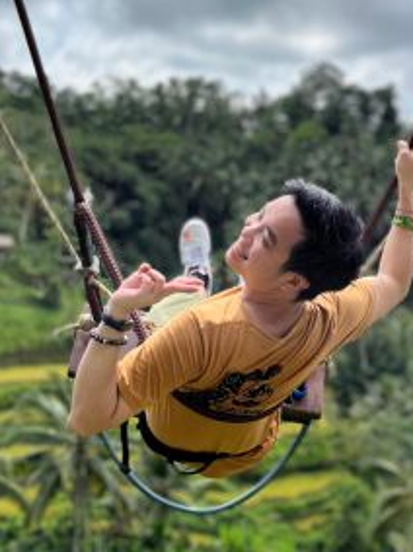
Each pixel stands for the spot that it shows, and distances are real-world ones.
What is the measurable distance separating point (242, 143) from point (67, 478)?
38164 mm

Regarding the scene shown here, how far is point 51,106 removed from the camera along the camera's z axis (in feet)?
8.76

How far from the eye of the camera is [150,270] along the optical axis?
209 centimetres

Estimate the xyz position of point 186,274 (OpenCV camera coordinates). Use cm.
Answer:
(-7, -1, 322)

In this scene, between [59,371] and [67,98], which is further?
[67,98]

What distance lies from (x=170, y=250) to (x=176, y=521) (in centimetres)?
2638

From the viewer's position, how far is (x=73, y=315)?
117ft

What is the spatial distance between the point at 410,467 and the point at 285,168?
29466mm

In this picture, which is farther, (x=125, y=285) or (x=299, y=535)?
(x=299, y=535)

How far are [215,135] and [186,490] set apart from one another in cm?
3619

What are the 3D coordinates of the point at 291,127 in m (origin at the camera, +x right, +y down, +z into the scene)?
(5.31, -9.27, 57.23)

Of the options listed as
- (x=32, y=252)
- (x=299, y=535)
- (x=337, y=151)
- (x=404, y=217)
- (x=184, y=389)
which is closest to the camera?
(x=184, y=389)

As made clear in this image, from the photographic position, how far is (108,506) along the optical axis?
21410 millimetres

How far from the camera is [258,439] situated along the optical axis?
299 centimetres

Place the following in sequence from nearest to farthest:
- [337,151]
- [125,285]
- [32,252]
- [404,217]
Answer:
[125,285] < [404,217] < [32,252] < [337,151]

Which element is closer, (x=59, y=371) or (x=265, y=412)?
(x=265, y=412)

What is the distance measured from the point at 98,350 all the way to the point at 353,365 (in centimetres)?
3508

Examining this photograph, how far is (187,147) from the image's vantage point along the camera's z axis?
48597 millimetres

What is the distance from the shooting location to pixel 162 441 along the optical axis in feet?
9.53

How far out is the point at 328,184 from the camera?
4612cm

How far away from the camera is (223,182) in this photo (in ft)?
155

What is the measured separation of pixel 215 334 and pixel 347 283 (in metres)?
0.38

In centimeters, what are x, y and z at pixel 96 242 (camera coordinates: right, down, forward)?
(-35, -11, 297)
